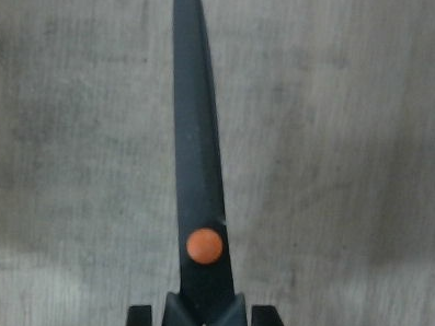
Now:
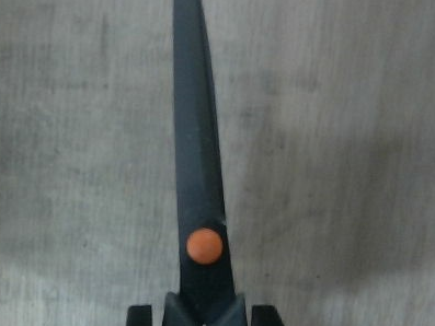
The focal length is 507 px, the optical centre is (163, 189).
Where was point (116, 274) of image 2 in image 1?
[151, 240]
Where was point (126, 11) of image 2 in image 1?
out of view
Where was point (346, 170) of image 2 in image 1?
[374, 144]
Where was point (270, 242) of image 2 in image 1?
[299, 213]
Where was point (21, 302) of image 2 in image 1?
[59, 266]
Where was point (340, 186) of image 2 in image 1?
[367, 160]
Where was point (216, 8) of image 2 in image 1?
out of view
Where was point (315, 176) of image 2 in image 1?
[343, 150]
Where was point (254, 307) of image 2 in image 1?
on the gripper
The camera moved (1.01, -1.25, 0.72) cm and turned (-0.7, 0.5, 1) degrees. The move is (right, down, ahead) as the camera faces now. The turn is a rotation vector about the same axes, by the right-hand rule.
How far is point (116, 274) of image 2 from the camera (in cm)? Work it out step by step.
Match in image 1: (151, 240)
Lens distortion: small
With the camera's turn undone = (151, 240) rotated by (0.7, -0.5, -1) degrees = (147, 234)
Parallax in y = 234 - 274 = -40 px
Pixels from centre = 234 - 189 = 45 px
Depth = (focal length × move down - pixels from centre × move ahead) / parallax = (507 × (-1.25) - 45 × 0.72) / (-40) = (-633.75 - 32.4) / (-40) = -666.15 / (-40) = 16.7 cm
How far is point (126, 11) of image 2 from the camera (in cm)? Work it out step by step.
Match in image 1: out of view, so can't triangulate
Depth by eye ≈ 16.1 cm
